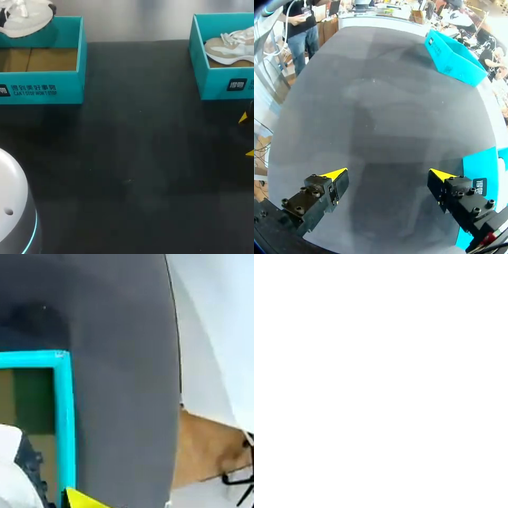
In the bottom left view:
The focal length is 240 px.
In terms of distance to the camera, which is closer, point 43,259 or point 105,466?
point 43,259

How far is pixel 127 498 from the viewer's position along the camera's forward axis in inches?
17.10

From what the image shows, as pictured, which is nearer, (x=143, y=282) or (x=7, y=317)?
(x=7, y=317)

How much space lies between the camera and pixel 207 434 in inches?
57.52

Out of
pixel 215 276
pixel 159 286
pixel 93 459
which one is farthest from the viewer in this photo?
pixel 215 276

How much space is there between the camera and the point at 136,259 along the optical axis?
1.399 ft

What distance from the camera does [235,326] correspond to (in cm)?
86.7

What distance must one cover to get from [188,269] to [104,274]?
2.741 feet

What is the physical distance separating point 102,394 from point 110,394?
0.014m

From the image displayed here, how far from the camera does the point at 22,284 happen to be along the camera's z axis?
0.348m

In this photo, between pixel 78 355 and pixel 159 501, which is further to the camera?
pixel 159 501

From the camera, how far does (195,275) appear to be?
103.0 centimetres

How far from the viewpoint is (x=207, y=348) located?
3.412 feet

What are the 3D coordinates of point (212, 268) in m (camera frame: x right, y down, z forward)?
(0.416, -0.480, 0.920)

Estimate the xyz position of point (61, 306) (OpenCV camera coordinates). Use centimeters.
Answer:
(-10.3, -12.6, 37.4)

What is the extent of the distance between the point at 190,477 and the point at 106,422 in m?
1.263

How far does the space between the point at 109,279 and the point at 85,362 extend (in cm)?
16.3

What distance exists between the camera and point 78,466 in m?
0.393

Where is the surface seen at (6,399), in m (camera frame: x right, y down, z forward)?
(-0.190, 0.028, 0.337)

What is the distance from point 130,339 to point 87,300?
102 mm

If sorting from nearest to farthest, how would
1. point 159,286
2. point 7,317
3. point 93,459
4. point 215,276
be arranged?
1. point 7,317
2. point 93,459
3. point 159,286
4. point 215,276

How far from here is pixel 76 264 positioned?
1.252 feet
